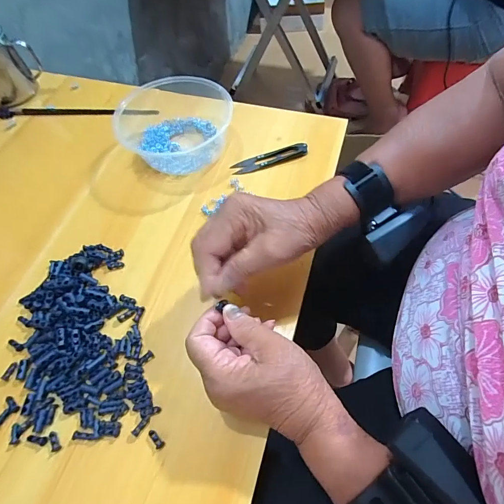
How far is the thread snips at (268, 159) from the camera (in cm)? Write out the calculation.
Opposite edges: (230, 171), (308, 148)
True span ≈ 10.8 cm
Apparent span = √((308 - 230)² + (171 - 148)²) = 81 px
Focal length ≈ 340 px
Distance from the camera = focal length × true span / apparent span = 340 × 10.8 / 81 = 45.3 cm
